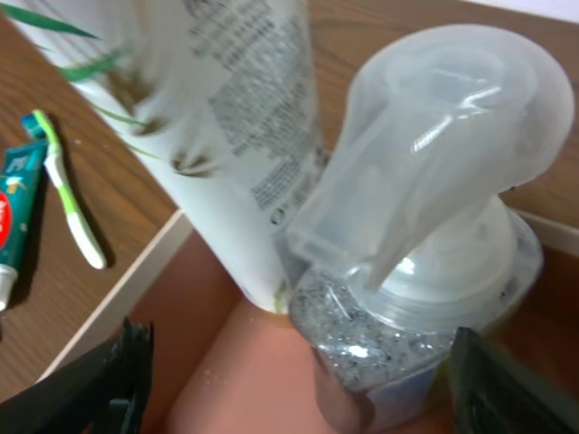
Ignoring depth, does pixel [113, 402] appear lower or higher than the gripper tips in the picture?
lower

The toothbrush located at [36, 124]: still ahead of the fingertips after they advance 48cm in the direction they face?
no

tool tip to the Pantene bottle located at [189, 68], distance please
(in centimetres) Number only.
7.0

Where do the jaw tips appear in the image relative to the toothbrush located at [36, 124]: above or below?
below

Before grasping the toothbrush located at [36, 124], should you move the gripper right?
no

